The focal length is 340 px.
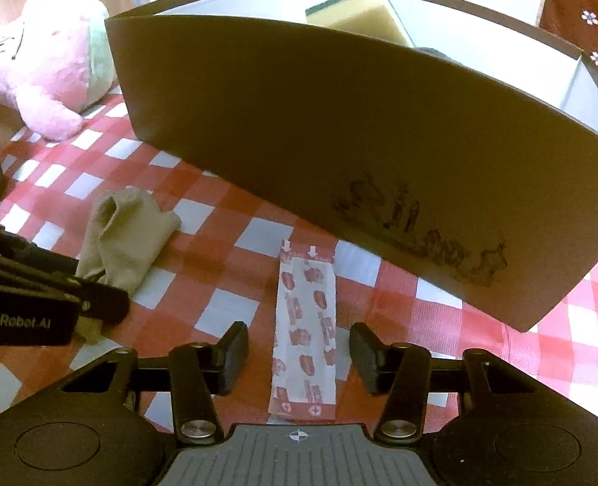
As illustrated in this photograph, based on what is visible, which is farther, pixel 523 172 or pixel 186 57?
pixel 186 57

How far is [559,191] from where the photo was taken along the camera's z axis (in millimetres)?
99

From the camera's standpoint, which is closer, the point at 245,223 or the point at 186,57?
the point at 186,57

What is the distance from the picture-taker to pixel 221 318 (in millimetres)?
171

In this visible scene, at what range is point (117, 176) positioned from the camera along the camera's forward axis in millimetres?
244

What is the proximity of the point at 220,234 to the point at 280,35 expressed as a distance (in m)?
0.122

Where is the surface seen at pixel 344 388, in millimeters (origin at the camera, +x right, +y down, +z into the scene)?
(19, 61, 134)

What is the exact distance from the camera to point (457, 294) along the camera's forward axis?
17.2cm

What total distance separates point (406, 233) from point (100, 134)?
0.972 feet

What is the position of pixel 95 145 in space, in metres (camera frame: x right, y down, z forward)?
(-0.194, -0.093, 0.274)

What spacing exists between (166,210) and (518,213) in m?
0.206

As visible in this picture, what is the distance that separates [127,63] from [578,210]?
0.286m

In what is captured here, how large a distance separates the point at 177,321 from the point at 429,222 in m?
0.137

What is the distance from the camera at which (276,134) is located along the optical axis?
17.4cm

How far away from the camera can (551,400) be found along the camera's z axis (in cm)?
5.5

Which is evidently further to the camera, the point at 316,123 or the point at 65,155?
the point at 65,155

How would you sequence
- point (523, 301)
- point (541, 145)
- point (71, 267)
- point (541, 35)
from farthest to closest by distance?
point (541, 35), point (71, 267), point (523, 301), point (541, 145)

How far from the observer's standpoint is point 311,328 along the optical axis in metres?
0.137

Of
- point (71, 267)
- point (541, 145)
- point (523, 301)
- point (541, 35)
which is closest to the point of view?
point (541, 145)

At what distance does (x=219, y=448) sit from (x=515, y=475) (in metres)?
0.052

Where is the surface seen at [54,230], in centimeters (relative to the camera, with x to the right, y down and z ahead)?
(-18.5, -1.0, 20.9)

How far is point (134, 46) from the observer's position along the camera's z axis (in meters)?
0.188

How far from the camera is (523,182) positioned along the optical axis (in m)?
0.108
